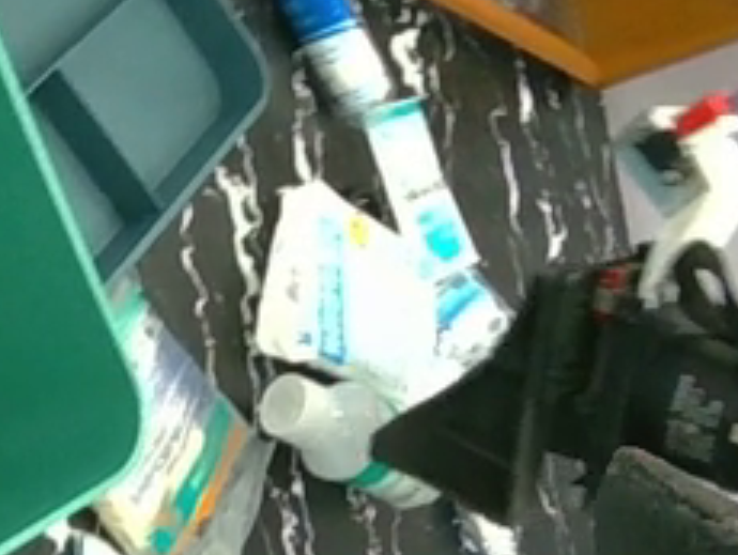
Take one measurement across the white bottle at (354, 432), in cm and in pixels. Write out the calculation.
True span ~ 4.4 cm
Opposite edges: (337, 480), (371, 390)
Span in the image = sqrt((371 - 337)**2 + (480 - 390)**2) = 96 px
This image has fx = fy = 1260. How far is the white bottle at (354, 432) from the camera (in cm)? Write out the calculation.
Depth = focal length * true span / span in the image = 1260 * 4.4 / 96 = 57.8 cm
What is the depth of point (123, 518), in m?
0.482
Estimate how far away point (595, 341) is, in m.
0.464
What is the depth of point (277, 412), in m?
0.560
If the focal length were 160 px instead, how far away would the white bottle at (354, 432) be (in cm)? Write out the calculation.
Depth = focal length * true span / span in the image = 160 * 4.4 / 96 = 7.3 cm
